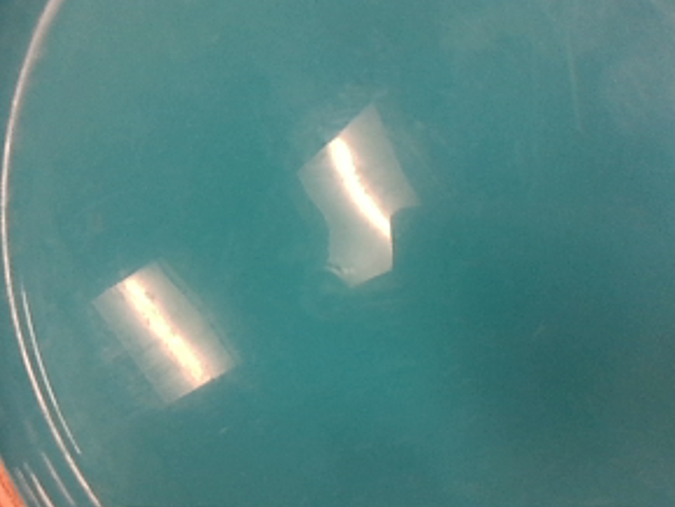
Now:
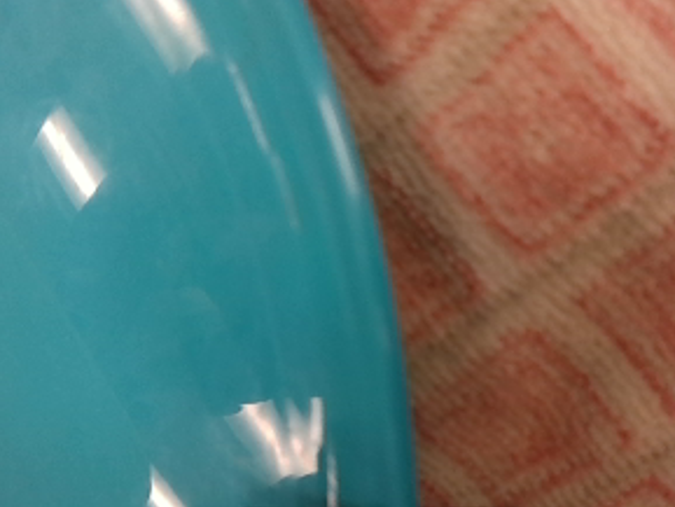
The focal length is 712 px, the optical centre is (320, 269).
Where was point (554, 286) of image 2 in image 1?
out of view
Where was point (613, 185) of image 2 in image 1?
out of view
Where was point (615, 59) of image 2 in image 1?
out of view
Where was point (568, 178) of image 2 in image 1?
out of view
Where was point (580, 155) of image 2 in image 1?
out of view
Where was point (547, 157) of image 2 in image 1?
out of view
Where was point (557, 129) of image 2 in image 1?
out of view
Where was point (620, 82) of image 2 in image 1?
out of view
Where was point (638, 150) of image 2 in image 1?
out of view
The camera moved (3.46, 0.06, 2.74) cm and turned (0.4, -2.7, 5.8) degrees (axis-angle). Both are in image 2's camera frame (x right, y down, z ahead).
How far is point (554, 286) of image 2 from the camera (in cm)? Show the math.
In image 1: out of view, so can't triangulate
Depth by eye ~ 6.9 cm
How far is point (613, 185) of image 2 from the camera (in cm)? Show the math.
In image 1: out of view, so can't triangulate
Depth by eye ~ 6.5 cm
